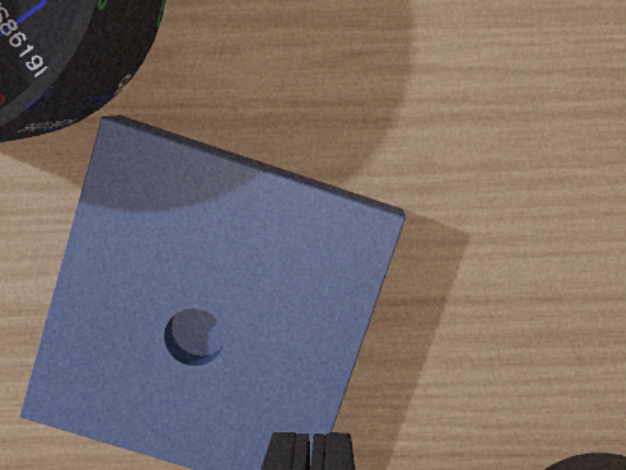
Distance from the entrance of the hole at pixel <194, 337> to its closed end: 1.0 centimeters
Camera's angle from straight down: 11°
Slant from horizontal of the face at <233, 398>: 0°
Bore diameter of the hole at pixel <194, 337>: 1.8 centimeters
